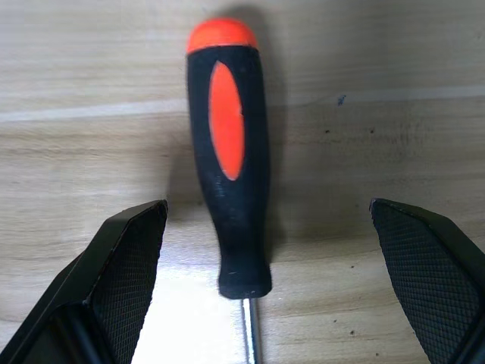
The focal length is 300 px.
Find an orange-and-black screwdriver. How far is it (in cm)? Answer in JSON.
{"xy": [228, 152], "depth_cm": 9.1}
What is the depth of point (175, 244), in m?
0.113
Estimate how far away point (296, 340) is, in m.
0.119
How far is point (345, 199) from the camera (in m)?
0.113
